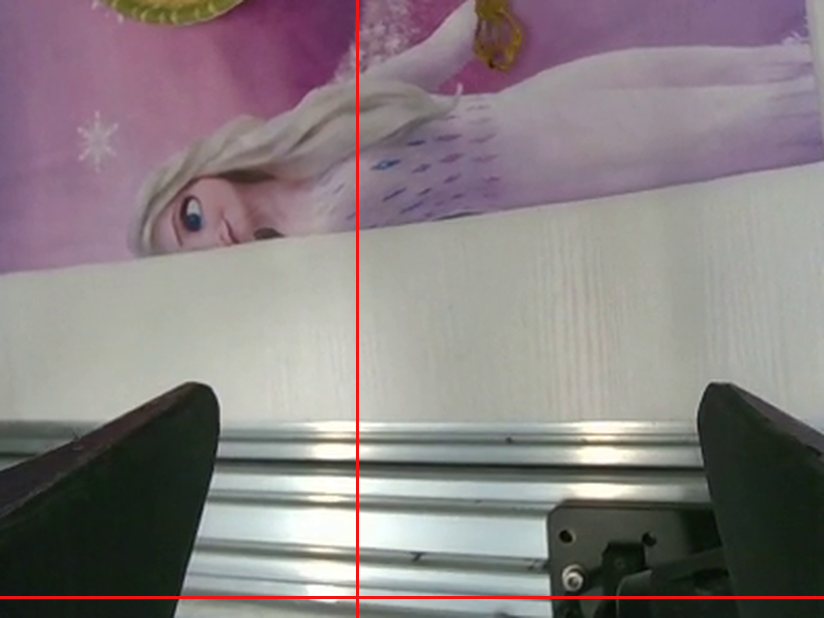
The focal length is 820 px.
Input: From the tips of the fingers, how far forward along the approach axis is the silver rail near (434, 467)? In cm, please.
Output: approx. 11.8 centimeters
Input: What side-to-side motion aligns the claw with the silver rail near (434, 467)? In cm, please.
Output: 1.7 centimeters to the left
